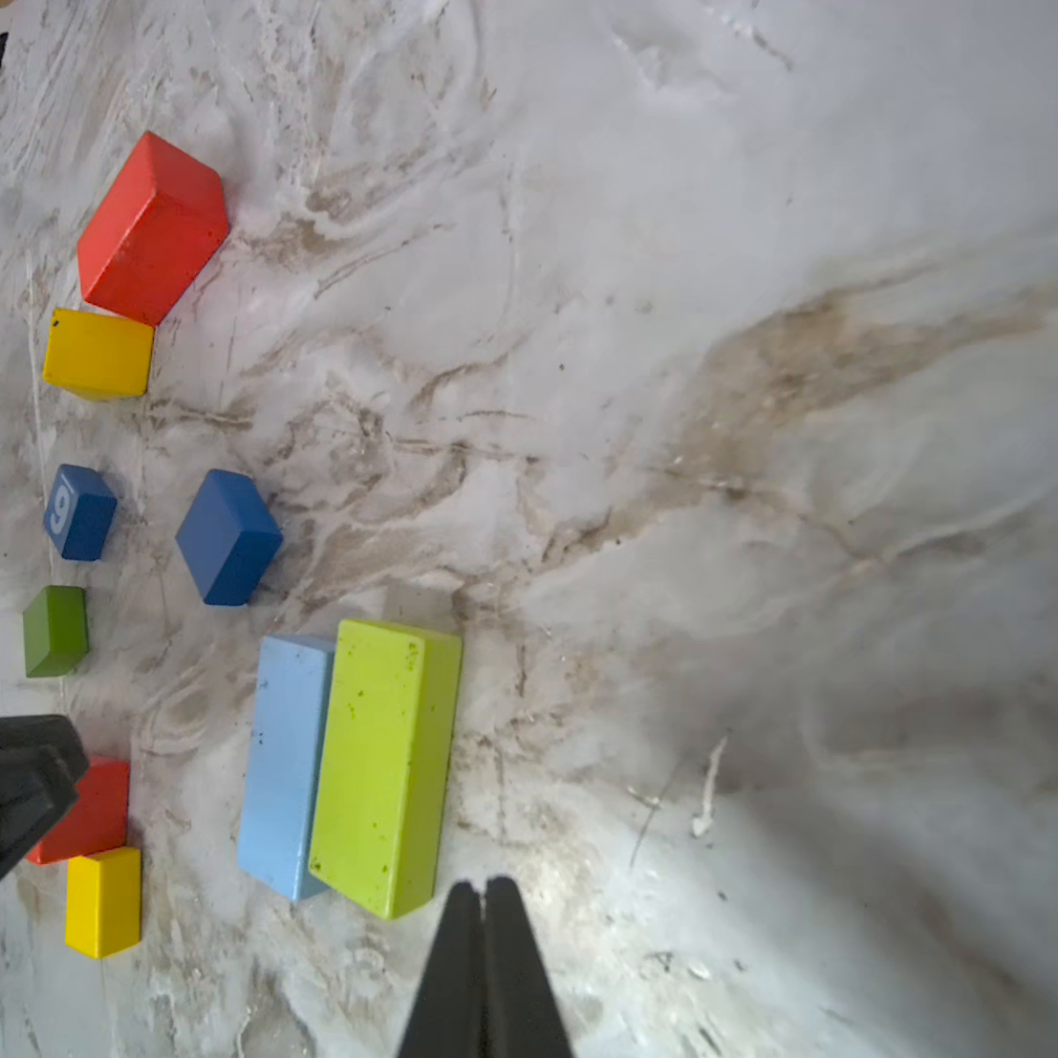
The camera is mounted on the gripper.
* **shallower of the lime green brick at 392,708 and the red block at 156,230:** The lime green brick
